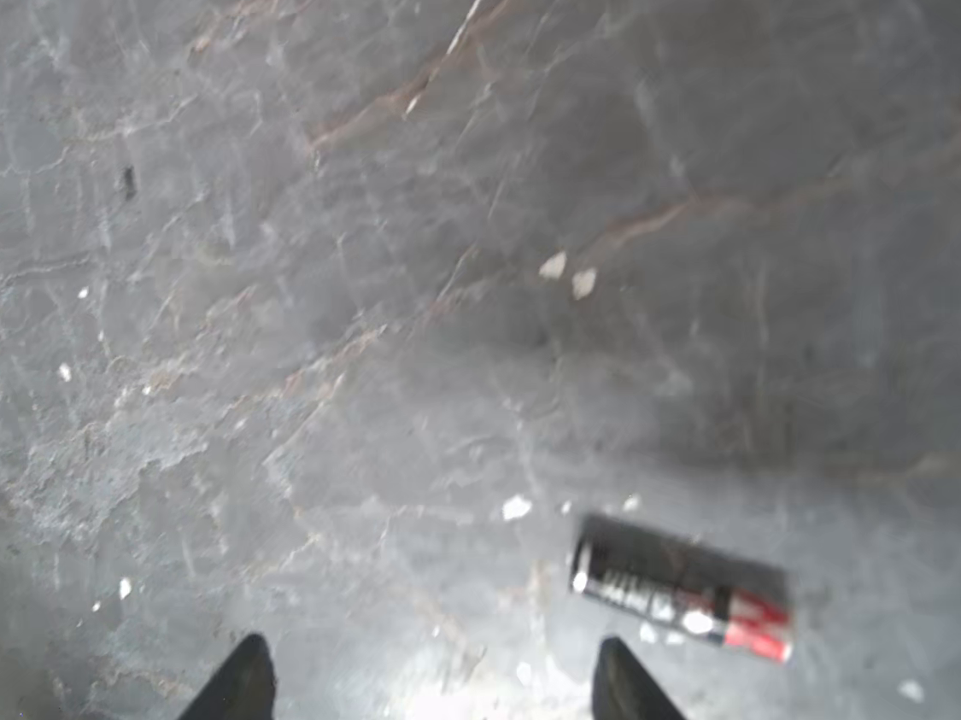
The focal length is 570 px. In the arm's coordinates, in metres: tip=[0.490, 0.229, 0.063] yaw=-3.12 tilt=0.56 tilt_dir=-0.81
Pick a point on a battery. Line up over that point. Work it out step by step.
Battery: pixel (670, 584)
Spot straight below the gripper: (504, 546)
Gap right in the picture ≈ 0.037 m
Gap up in the picture ≈ -0.003 m
Picture right, in the arm's axes = (cos(yaw), sin(yaw)) = (cos(-3.12), sin(-3.12)) = (-1.000, -0.022)
Picture up, in the arm's axes = (-sin(yaw), cos(yaw)) = (0.022, -1.000)
Move = gap right × picture right + gap up × picture up = 0.037 × (-1.000, -0.022) + (-0.003) × (0.022, -1.000) = (-0.037, 0.002) m
New position = tip + move = (0.490, 0.229) + (-0.037, 0.002) = (0.453, 0.231) m
Length of the move = √((-0.037)² + 0.002²) = 0.037 m
Lined up before moving (within 0.02 m)? 0.037 ≥ 0.02, so no
